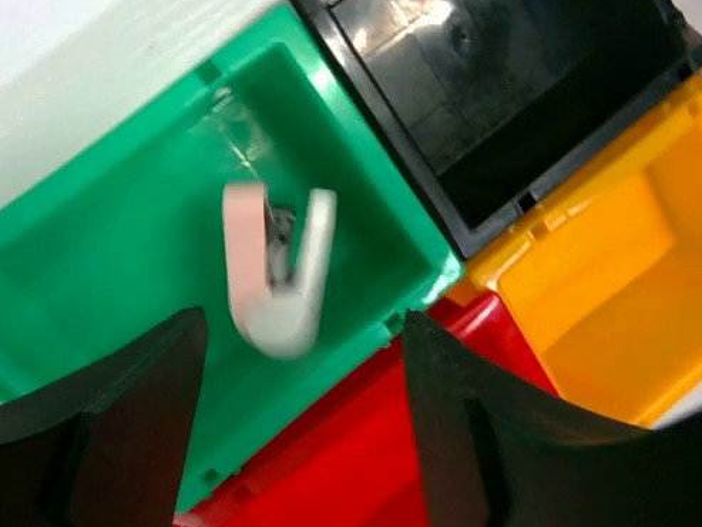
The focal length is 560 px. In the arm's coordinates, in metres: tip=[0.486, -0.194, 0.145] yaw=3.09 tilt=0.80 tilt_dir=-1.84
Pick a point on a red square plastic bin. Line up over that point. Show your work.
Red square plastic bin: at (323, 514)
Going straight down, the gripper lands at: (271, 289)
Error right in the image ≈ 0.036 m
Error up in the image ≈ -0.138 m
Image right, in the arm's axes = (cos(yaw), sin(yaw)) = (cos(3.09), sin(3.09)) = (-0.999, 0.052)
Image up, in the arm's axes = (-sin(yaw), cos(yaw)) = (-0.052, -0.999)
Move = error right × image right + error up × image up = 0.036 × (-0.999, 0.052) + (-0.138) × (-0.052, -0.999) = (-0.029, 0.140) m
New position = tip + move = (0.486, -0.194) + (-0.029, 0.140) = (0.457, -0.054) m
Length of the move = √((-0.029)² + 0.140²) = 0.143 m
Lined up to begin with (within 0.02 m)? 0.143 ≥ 0.02, so no
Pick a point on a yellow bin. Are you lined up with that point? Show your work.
Yellow bin: at (634, 279)
Going straight down, the gripper lands at: (271, 289)
Error right in the image ≈ 0.227 m
Error up in the image ≈ -0.016 m
Image right, in the arm's axes = (cos(yaw), sin(yaw)) = (cos(3.09), sin(3.09)) = (-0.999, 0.052)
Image up, in the arm's axes = (-sin(yaw), cos(yaw)) = (-0.052, -0.999)
Move = error right × image right + error up × image up = 0.227 × (-0.999, 0.052) + (-0.016) × (-0.052, -0.999) = (-0.226, 0.028) m
New position = tip + move = (0.486, -0.194) + (-0.226, 0.028) = (0.260, -0.166) m
Length of the move = √((-0.226)² + 0.028²) = 0.228 m
Lined up (within 0.02 m)? 0.228 ≥ 0.02, so no
